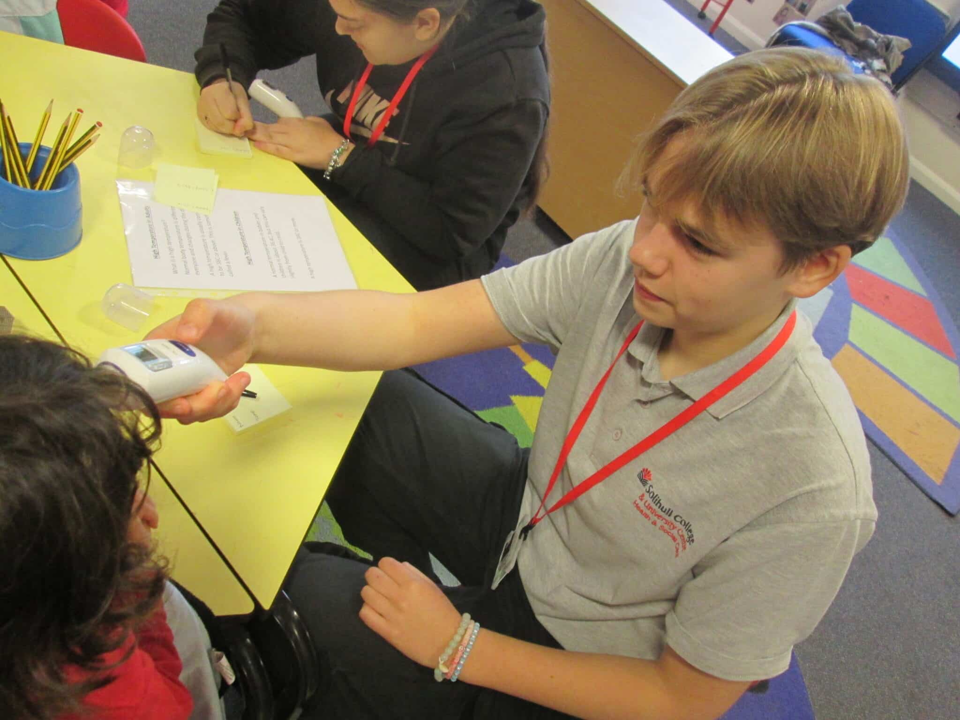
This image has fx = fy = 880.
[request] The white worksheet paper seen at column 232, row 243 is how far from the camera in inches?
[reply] 40.7
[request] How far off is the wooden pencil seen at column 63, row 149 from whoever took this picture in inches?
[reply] 35.5
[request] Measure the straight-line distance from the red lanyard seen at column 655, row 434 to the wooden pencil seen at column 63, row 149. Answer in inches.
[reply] 26.5
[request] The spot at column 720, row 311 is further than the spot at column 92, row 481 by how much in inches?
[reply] 8.4
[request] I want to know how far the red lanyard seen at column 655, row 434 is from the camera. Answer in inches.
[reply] 35.7
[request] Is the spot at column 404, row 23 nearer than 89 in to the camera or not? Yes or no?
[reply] yes
